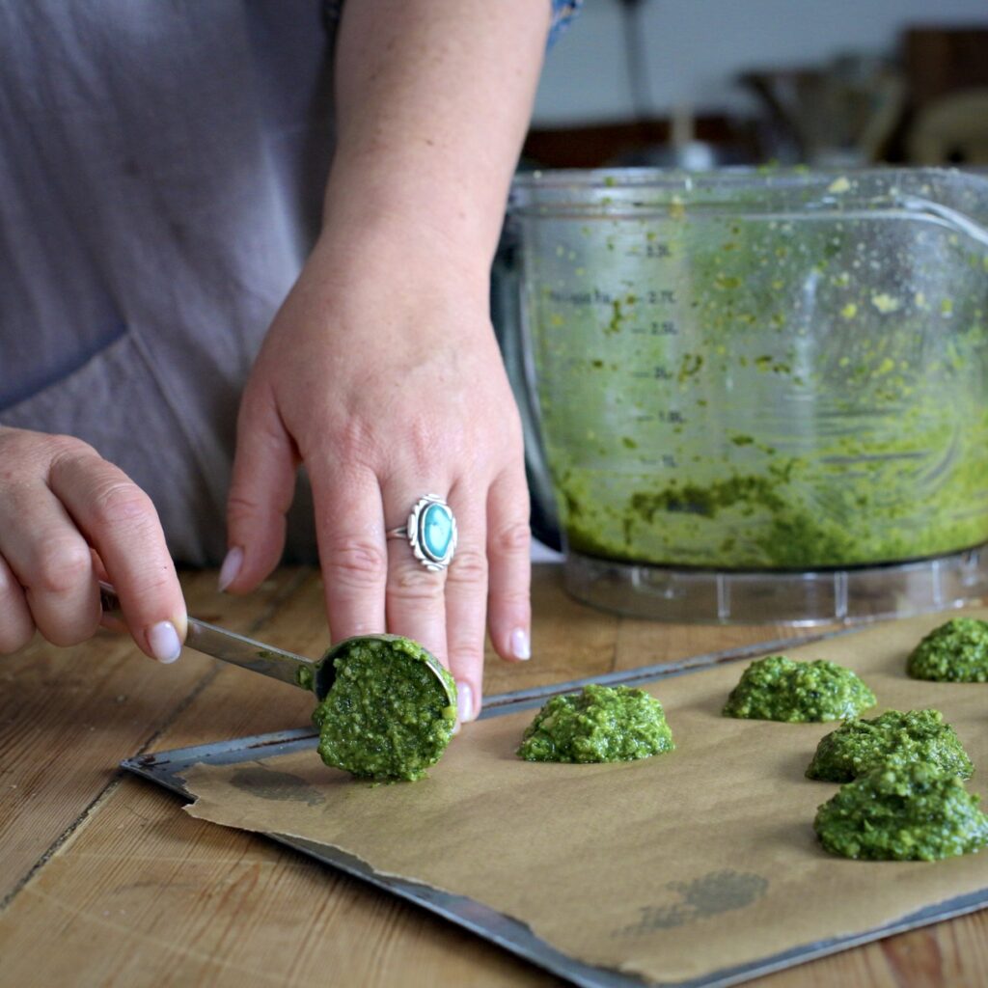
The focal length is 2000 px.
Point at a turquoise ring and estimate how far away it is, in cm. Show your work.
Location: (429, 533)
Edges: (425, 494), (435, 571)
Apparent span = sqrt((435 - 425)^2 + (571 - 494)^2) = 78 px
Physical span: about 2.7 cm
Depth = focal length * physical span / apparent span = 2000 * 2.7 / 78 = 69.2 cm
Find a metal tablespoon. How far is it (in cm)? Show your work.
Location: (269, 653)
Edges: (103, 609), (455, 698)
Apparent span = sqrt((455 - 103)^2 + (698 - 609)^2) = 363 px
Physical span: about 12.1 cm
Depth = focal length * physical span / apparent span = 2000 * 12.1 / 363 = 66.7 cm
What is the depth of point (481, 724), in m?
0.70
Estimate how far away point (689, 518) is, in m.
0.81
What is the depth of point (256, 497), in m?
0.72
